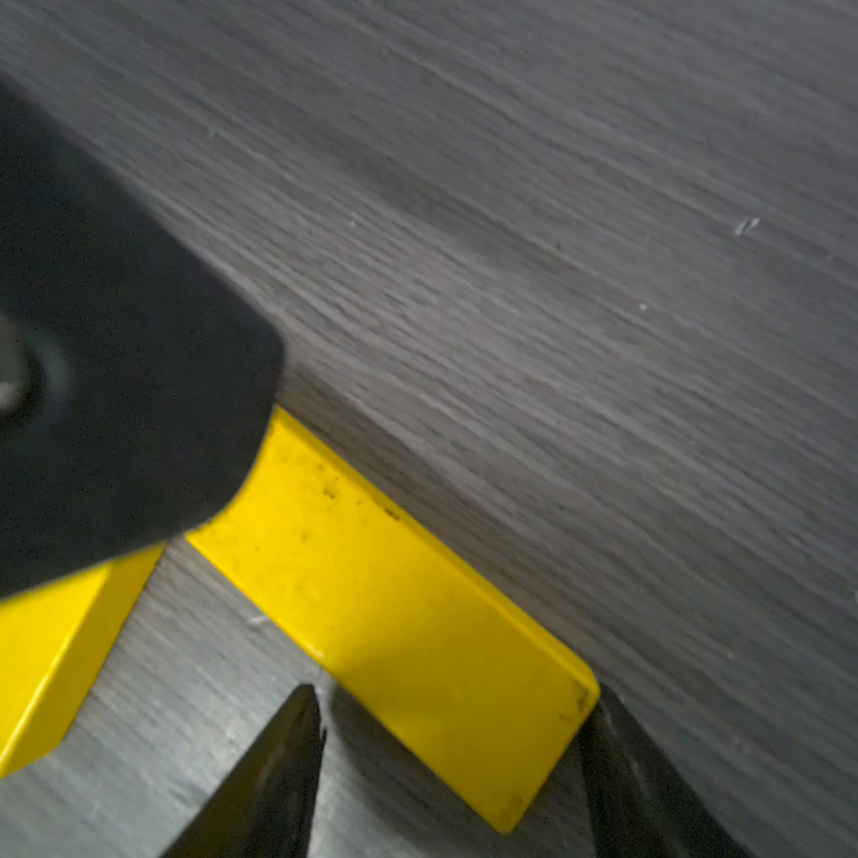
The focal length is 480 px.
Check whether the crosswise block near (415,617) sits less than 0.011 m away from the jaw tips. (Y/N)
N.
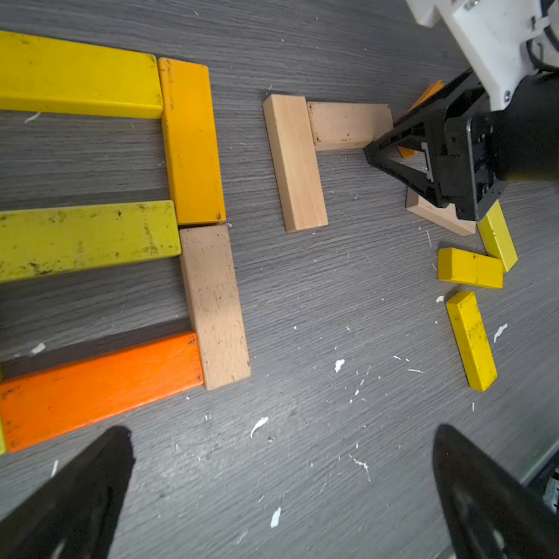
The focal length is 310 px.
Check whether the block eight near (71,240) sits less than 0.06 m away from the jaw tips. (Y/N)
N.
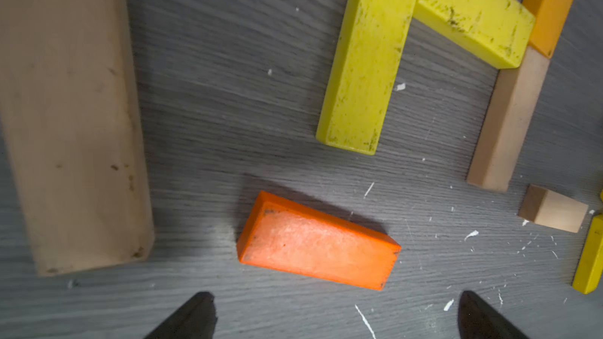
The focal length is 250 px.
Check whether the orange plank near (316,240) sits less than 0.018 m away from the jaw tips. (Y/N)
N.
